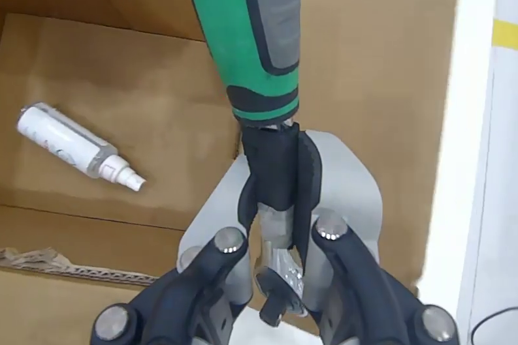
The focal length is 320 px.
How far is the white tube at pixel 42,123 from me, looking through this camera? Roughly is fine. I'd say 31 centimetres.
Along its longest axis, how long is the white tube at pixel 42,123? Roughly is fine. Roughly 14 centimetres.
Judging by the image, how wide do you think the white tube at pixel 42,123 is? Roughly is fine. Looks like 4 centimetres.
